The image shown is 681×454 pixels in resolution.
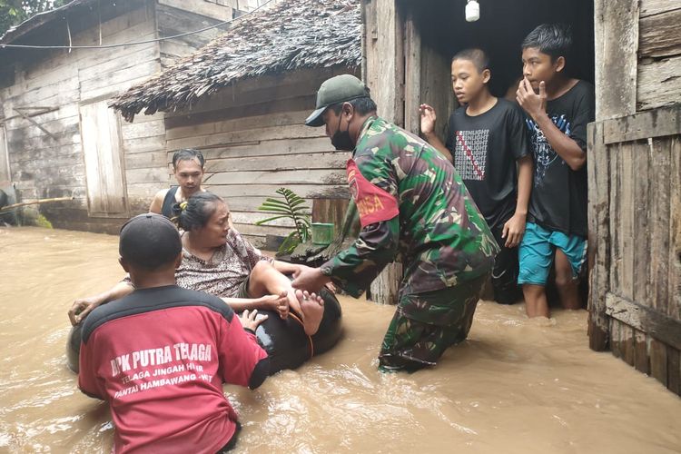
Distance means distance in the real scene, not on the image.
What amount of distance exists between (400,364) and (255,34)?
748cm

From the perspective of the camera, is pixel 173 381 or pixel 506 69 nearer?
pixel 173 381

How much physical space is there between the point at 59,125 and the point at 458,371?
12.7 m

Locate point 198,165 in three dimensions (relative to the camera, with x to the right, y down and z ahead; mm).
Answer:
(-1293, -558, 4258)

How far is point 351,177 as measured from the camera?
2533mm

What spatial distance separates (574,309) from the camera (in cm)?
373

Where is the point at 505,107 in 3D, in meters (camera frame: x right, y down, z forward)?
(1.29, -0.93, 3.65)

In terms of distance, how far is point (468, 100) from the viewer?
3771mm

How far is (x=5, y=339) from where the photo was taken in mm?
3953

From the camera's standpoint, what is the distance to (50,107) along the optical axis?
474 inches

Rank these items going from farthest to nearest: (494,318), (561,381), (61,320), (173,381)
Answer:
(61,320), (494,318), (561,381), (173,381)

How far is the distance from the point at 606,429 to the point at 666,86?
177 cm

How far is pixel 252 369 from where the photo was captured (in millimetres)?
2162

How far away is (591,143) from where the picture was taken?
2.86 metres

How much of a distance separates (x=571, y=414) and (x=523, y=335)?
1.14m

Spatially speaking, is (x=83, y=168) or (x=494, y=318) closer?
(x=494, y=318)

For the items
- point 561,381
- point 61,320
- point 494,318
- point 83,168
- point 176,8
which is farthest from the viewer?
point 83,168

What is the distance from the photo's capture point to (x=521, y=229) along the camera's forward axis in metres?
3.54

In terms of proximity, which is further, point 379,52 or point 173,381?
point 379,52

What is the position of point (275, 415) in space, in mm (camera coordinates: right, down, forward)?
(-335, 971, 2412)

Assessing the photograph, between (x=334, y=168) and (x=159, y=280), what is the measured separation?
4839mm

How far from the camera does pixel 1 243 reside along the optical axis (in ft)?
33.1

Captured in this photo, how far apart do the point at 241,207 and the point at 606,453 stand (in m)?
6.80
